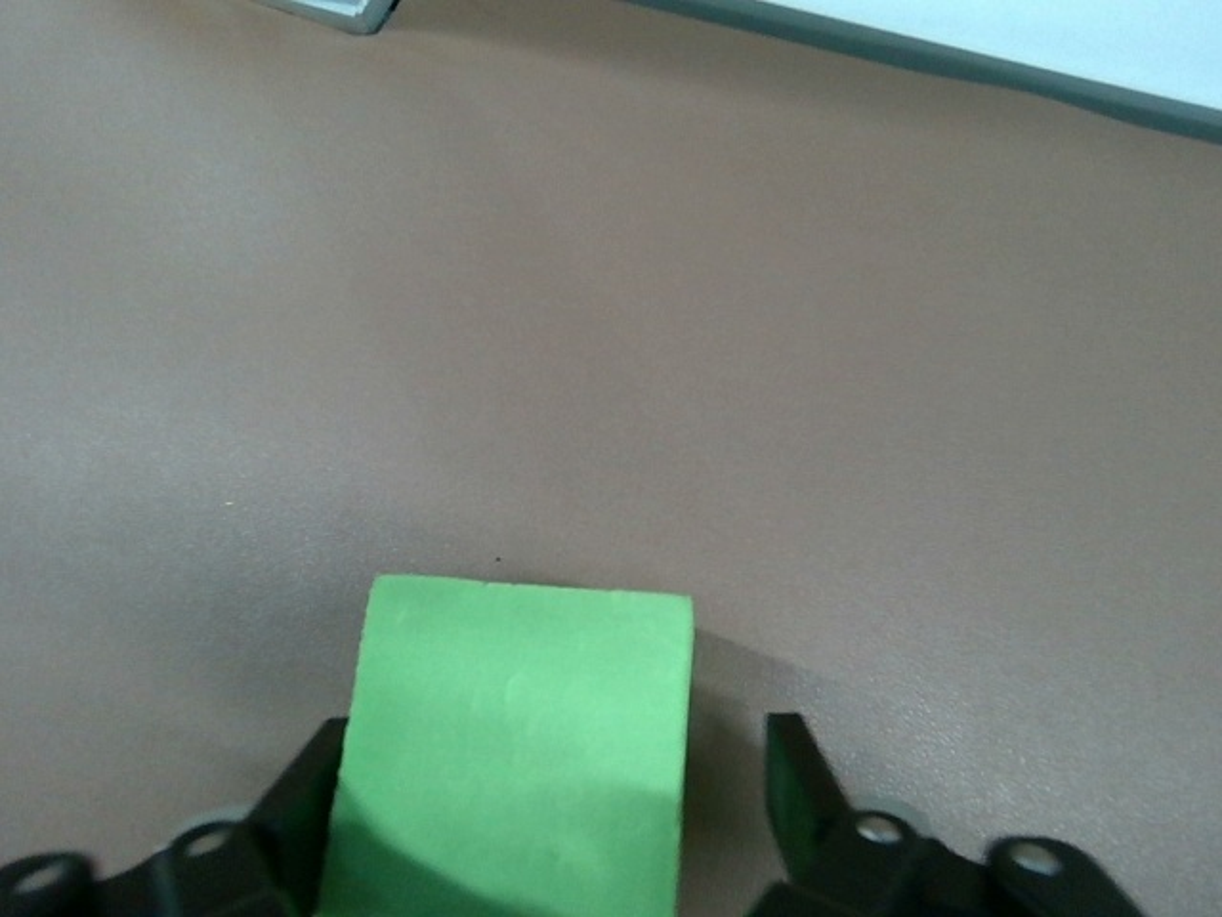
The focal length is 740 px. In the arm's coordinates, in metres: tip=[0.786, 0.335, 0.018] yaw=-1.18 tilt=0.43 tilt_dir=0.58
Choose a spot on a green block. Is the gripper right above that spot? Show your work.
Green block: at (510, 772)
Where the gripper would land: (567, 730)
Offset right in the picture ≈ -0.004 m
Offset up in the picture ≈ -0.005 m
Picture right, in the arm's axes = (cos(yaw), sin(yaw)) = (cos(-1.18), sin(-1.18)) = (0.381, -0.925)
Picture up, in the arm's axes = (-sin(yaw), cos(yaw)) = (0.925, 0.381)
Move = offset right * picture right + offset up * picture up = -0.004 * (0.381, -0.925) + (-0.005) * (0.925, 0.381) = (-0.006, 0.002) m
New position = tip + move = (0.786, 0.335) + (-0.006, 0.002) = (0.780, 0.337) m
Length of the move = sqrt((-0.006)^2 + 0.002^2) = 0.006 m
Lined up (within 0.02 m)? 0.006 < 0.02, so yes
